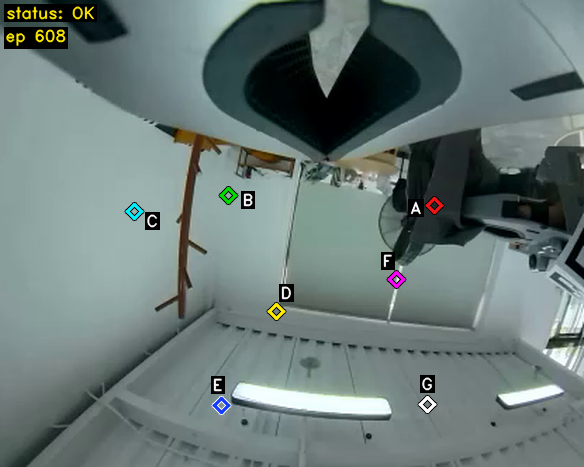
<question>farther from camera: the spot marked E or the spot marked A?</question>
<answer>the spot marked E</answer>
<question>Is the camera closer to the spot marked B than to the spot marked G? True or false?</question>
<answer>false</answer>
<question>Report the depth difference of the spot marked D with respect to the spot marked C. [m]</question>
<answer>1.39 m</answer>
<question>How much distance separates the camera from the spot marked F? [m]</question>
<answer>2.87 m</answer>
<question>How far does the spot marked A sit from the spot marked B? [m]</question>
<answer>2.98 m</answer>
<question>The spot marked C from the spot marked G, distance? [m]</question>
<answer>3.23 m</answer>
